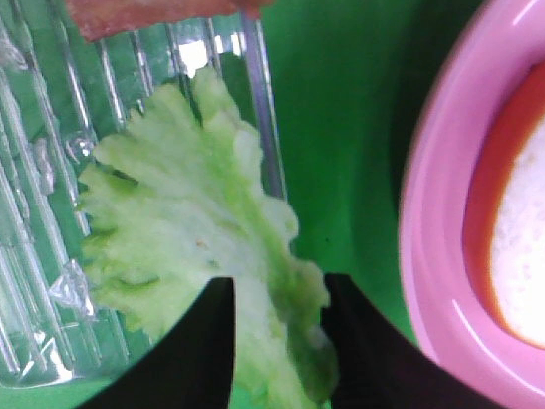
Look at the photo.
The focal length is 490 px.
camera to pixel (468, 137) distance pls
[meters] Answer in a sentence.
The distance between the camera and pixel (468, 137) comes out to 0.14 m.
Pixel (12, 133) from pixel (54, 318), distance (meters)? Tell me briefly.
As the crow flies, pixel (12, 133) to pixel (54, 318) is 0.07 m.
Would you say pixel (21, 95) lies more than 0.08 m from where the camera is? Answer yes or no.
yes
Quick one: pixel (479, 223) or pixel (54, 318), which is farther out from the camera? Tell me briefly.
For pixel (54, 318) versus pixel (479, 223), the deeper object is pixel (54, 318).
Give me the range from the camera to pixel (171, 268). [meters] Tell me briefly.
The range from the camera to pixel (171, 268) is 0.16 m.
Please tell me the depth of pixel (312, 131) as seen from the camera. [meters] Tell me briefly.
In camera coordinates, pixel (312, 131) has a depth of 0.16 m.
